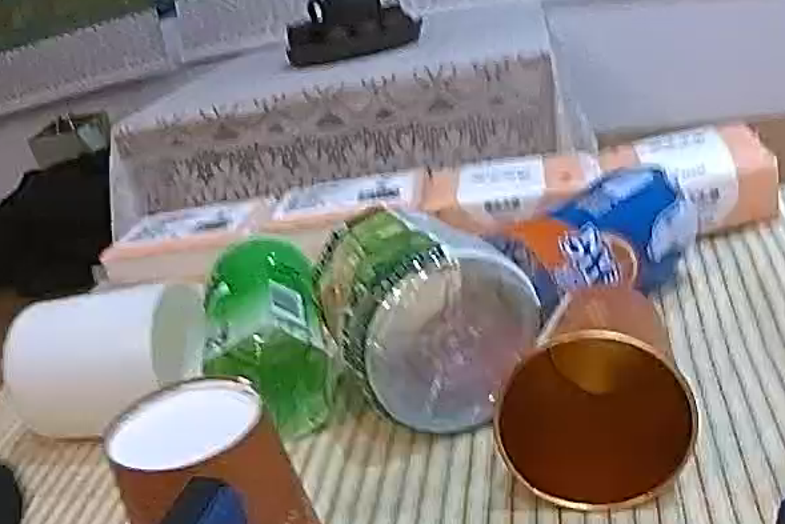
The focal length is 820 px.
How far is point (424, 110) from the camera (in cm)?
120.0
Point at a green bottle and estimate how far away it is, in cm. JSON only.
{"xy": [263, 292], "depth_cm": 38.7}
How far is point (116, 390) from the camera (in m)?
0.357
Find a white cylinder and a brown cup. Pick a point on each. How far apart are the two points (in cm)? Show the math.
White cylinder: pixel (77, 359), depth ~ 35.5 cm
Brown cup: pixel (596, 414), depth ~ 32.0 cm
Gap across the image ~ 24.2 cm
Depth gap = 35.5 - 32.0 = 3.5 cm
Distance = sqrt(gap across the image**2 + depth gap**2) = sqrt(24.2**2 + 3.5**2) = 24.5 cm
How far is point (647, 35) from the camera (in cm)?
186.2
